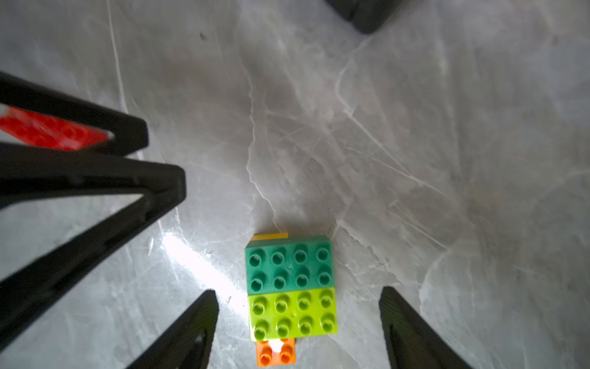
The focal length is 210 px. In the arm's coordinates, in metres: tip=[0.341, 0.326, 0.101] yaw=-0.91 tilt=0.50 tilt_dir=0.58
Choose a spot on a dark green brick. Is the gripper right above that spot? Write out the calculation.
Dark green brick: pixel (289, 267)
Where the gripper would land: (291, 261)
Offset right in the image: about -0.002 m
Offset up in the image: about -0.004 m
Image right, in the arm's axes = (cos(yaw), sin(yaw)) = (cos(-0.91), sin(-0.91)) = (0.614, -0.790)
Image up, in the arm's axes = (-sin(yaw), cos(yaw)) = (0.790, 0.614)
Move = offset right * image right + offset up * image up = -0.002 * (0.614, -0.790) + (-0.004) * (0.790, 0.614) = (-0.004, -0.001) m
Goal = tip + move = (0.341, 0.326) + (-0.004, -0.001) = (0.337, 0.325) m
Distance to move = sqrt((-0.004)^2 + (-0.001)^2) = 0.004 m
Lined up (within 0.02 m)? 0.004 < 0.02, so yes
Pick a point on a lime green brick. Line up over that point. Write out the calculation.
Lime green brick: pixel (292, 314)
Where the gripper would land: (291, 261)
Offset right in the image: about 0.001 m
Offset up in the image: about -0.035 m
Image right, in the arm's axes = (cos(yaw), sin(yaw)) = (cos(-0.91), sin(-0.91)) = (0.614, -0.790)
Image up, in the arm's axes = (-sin(yaw), cos(yaw)) = (0.790, 0.614)
Move = offset right * image right + offset up * image up = 0.001 * (0.614, -0.790) + (-0.035) * (0.790, 0.614) = (-0.027, -0.022) m
Goal = tip + move = (0.341, 0.326) + (-0.027, -0.022) = (0.314, 0.304) m
Distance to move = sqrt((-0.027)^2 + (-0.022)^2) = 0.035 m
Lined up to begin with (within 0.02 m)? 0.035 >= 0.02, so no
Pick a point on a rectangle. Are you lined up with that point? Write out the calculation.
Rectangle: pixel (292, 287)
Where the gripper would land: (291, 261)
Offset right in the image: about 0.001 m
Offset up in the image: about -0.017 m
Image right, in the arm's axes = (cos(yaw), sin(yaw)) = (cos(-0.91), sin(-0.91)) = (0.614, -0.790)
Image up, in the arm's axes = (-sin(yaw), cos(yaw)) = (0.790, 0.614)
Move = offset right * image right + offset up * image up = 0.001 * (0.614, -0.790) + (-0.017) * (0.790, 0.614) = (-0.013, -0.011) m
Goal = tip + move = (0.341, 0.326) + (-0.013, -0.011) = (0.328, 0.315) m
Distance to move = sqrt((-0.013)^2 + (-0.011)^2) = 0.017 m
Lined up (within 0.02 m)? 0.017 < 0.02, so yes
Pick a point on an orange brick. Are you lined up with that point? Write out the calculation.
Orange brick: pixel (276, 353)
Where the gripper would land: (291, 261)
Offset right in the image: about -0.011 m
Offset up in the image: about -0.071 m
Image right, in the arm's axes = (cos(yaw), sin(yaw)) = (cos(-0.91), sin(-0.91)) = (0.614, -0.790)
Image up, in the arm's axes = (-sin(yaw), cos(yaw)) = (0.790, 0.614)
Move = offset right * image right + offset up * image up = -0.011 * (0.614, -0.790) + (-0.071) * (0.790, 0.614) = (-0.063, -0.035) m
Goal = tip + move = (0.341, 0.326) + (-0.063, -0.035) = (0.278, 0.291) m
Distance to move = sqrt((-0.063)^2 + (-0.035)^2) = 0.072 m
Lined up (within 0.02 m)? 0.072 >= 0.02, so no
